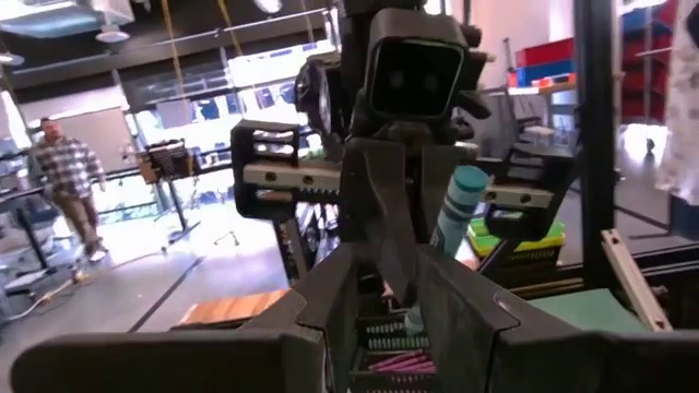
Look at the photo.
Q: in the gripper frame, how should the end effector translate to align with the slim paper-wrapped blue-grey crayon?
Needs 0.8 inches right and 1.1 inches up to point at the slim paper-wrapped blue-grey crayon.
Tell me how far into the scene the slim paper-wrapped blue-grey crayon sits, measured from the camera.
Close to 3.7 inches.
